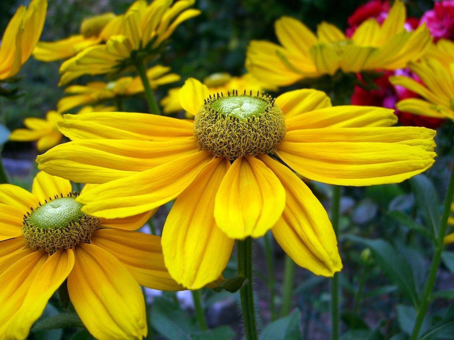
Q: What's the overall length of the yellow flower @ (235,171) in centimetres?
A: 11
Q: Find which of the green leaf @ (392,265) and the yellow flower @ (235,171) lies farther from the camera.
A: green leaf
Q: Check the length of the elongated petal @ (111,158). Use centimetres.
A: 5
